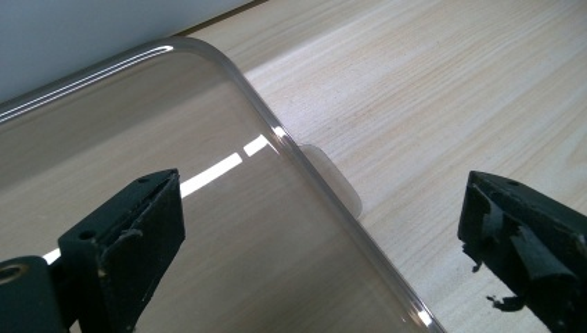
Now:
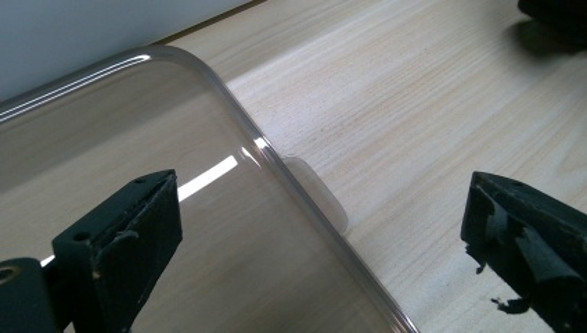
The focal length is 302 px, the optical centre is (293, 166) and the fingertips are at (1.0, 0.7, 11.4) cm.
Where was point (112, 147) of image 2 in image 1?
[136, 134]
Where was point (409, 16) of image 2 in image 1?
[422, 10]
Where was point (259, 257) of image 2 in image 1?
[277, 239]
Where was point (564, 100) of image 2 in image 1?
[575, 93]
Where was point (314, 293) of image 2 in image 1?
[330, 273]
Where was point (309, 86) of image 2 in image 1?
[324, 78]
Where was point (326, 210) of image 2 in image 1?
[341, 195]
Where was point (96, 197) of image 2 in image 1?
[112, 187]
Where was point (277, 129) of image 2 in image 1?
[294, 119]
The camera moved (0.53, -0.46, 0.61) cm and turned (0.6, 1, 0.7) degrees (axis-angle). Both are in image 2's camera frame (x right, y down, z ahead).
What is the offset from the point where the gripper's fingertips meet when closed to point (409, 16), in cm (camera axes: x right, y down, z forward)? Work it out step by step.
Match in image 1: (422, 10)
Lens distortion: small
With the camera's turn undone = (422, 10) rotated by (-0.6, -1, -0.7) degrees = (413, 14)
Disparity in x = 413 - 409 = 4 px, too small to triangulate
Estimated depth ≈ 19.6 cm
Right of the camera = (x - centre x) × depth / focal length = (409 - 293) × 19.6 / 302 = 7.5 cm
Down from the camera = (y - centre y) × depth / focal length = (16 - 166) × 19.6 / 302 = -9.7 cm
From the fingertips = (right, down, depth) - fingertips = (7.5, -9.7, 19.6) - (1.0, 0.7, 11.4) = (6.5, -10.4, 8.2) cm
Between the fingers? no
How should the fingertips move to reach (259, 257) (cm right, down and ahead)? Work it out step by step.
Match in image 1: (277, 239)
Lens distortion: small
With the camera's turn undone = (277, 239) rotated by (-0.6, -1, -0.7) degrees = (273, 243)
Disparity in x = 273 - 259 = 14 px
Pixels from centre = 273 - 293 = -20 px
Depth = (focal length × move right - pixels from centre × move ahead) / disparity = (302 × 0.53 - (-20) × 0.61) / 14 = (160.06 - (-12.2)) / 14 = 172.26 / 14 = 12.3 cm
Right of the camera = (x - centre x) × depth / focal length = (259 - 293) × 12.3 / 302 = -1.4 cm
Down from the camera = (y - centre y) × depth / focal length = (257 - 166) × 12.3 / 302 = 3.7 cm
From the fingertips = (right, down, depth) - fingertips = (-1.4, 3.7, 12.3) - (1.0, 0.7, 11.4) = (-2.4, 3.0, 0.9) cm
Between the fingers? no
